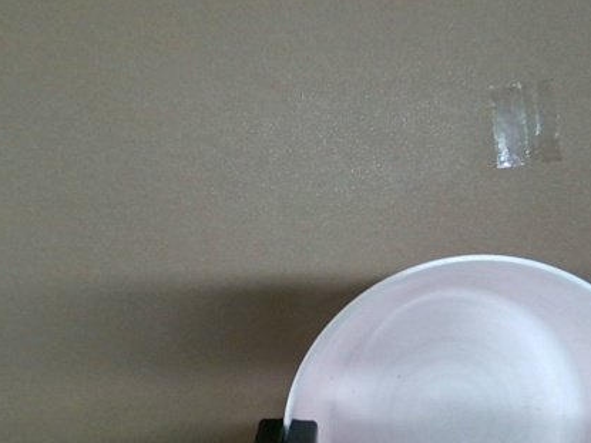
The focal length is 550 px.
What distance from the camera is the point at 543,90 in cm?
19.3

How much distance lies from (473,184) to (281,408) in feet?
0.348

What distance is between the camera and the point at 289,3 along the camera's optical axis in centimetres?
20.0

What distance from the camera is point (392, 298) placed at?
0.604 ft

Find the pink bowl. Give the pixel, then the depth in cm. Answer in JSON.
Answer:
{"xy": [501, 410], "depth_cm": 18.7}

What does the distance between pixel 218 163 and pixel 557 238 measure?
0.124 m

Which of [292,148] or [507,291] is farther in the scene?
[292,148]

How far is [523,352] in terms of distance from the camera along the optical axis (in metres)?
0.184

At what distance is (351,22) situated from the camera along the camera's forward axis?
0.198 m

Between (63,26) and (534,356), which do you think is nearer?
(534,356)

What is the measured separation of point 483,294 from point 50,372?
6.20 inches

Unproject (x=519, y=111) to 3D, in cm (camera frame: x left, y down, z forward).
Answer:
(-7.9, -3.9, 19.3)

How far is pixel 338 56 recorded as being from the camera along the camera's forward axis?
0.198 metres

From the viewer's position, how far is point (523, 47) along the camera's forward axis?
0.194 m

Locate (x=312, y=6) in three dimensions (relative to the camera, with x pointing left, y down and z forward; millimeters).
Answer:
(-6, -76, 199)

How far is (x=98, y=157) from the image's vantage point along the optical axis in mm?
203

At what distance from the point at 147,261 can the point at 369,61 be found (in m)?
0.107
